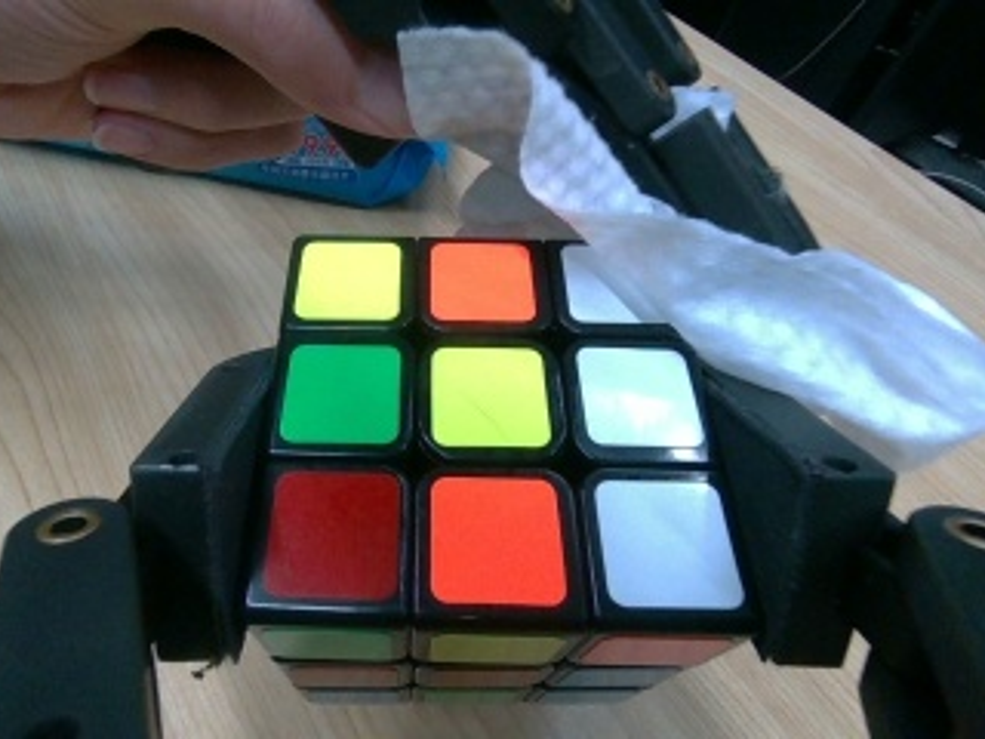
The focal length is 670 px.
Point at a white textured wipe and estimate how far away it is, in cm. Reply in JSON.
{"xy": [801, 321], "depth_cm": 10.1}
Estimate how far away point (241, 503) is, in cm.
7.6
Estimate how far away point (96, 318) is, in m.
0.225
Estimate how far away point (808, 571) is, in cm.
6.9
